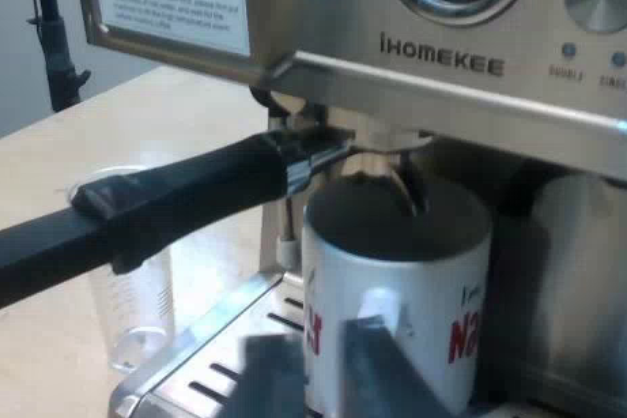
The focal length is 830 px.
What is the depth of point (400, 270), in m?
0.324
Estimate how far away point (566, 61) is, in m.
0.220
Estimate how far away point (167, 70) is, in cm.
91.2
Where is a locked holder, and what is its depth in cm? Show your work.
Location: (140, 218)
Opposite edges: (131, 173), (165, 246)
Apparent size = √((165 - 131)² + (246 - 173)²) = 81 px
Physical size ≈ 2.7 cm
Distance = focal length × physical size / apparent size = 830 × 2.7 / 81 = 27.7 cm
